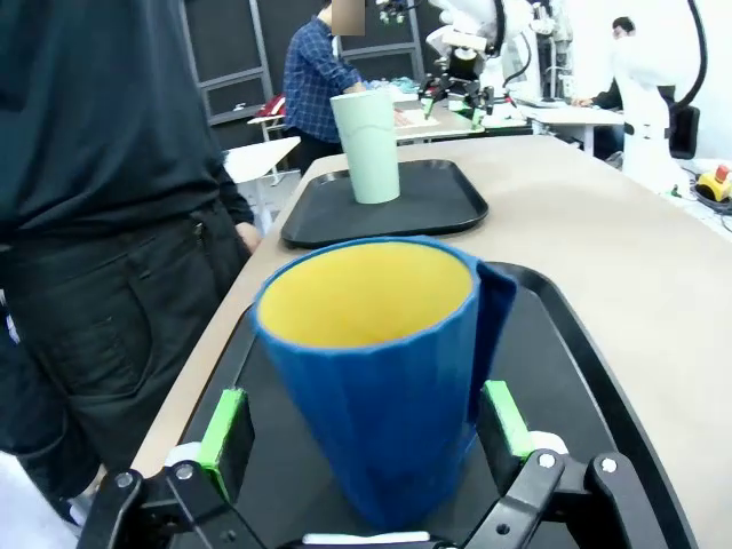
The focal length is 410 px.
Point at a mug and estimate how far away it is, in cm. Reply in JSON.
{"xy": [376, 367], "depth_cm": 10.8}
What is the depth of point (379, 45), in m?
4.117
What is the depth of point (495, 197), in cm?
54.8
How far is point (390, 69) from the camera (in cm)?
425.5
